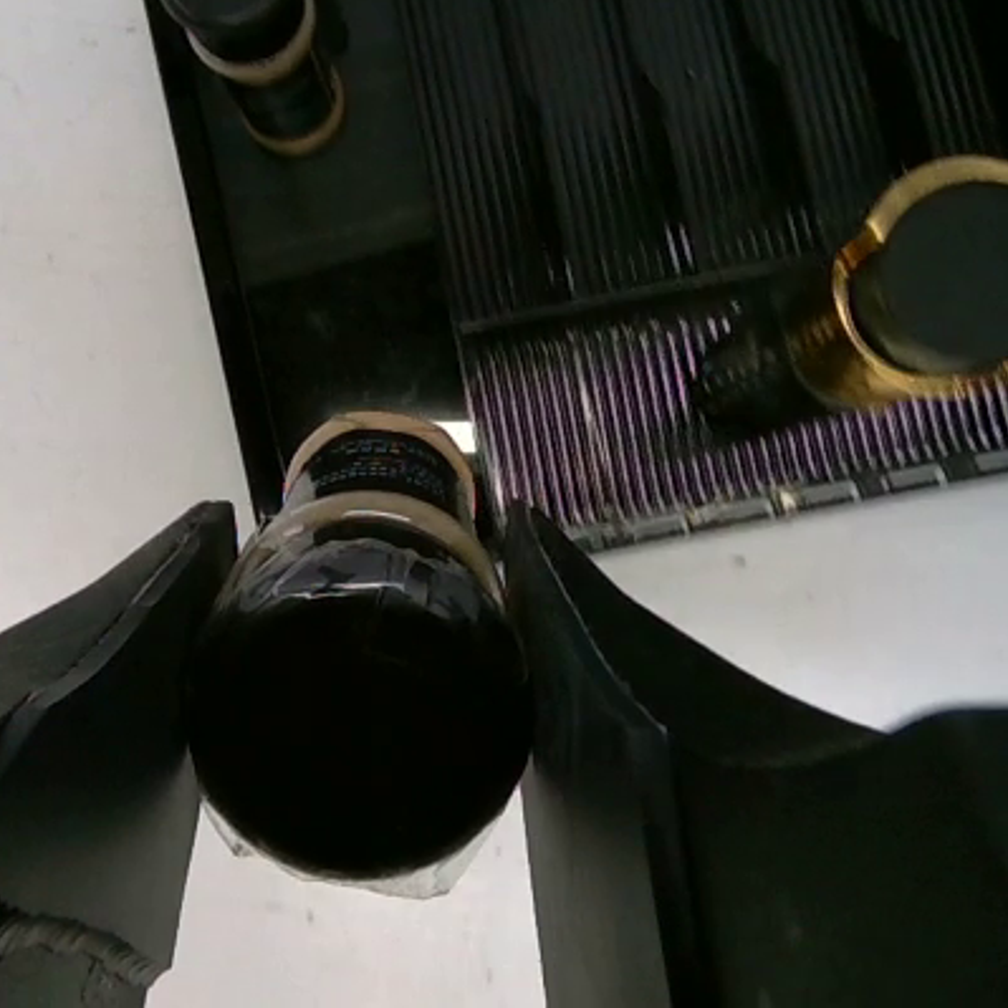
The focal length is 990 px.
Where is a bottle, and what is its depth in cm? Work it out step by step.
Position in the image: (357, 685)
Endpoints: (189, 697), (502, 608)
Size in the image = sqrt((502 - 189)^2 + (697 - 608)^2) = 325 px
True size ≈ 3.7 cm
Depth = focal length * true size / size in the image = 990 * 3.7 / 325 = 11.3 cm
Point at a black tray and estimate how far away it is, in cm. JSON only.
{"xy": [660, 34], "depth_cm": 36.2}
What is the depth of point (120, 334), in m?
0.383
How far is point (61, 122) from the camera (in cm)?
39.3
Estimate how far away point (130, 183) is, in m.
0.388
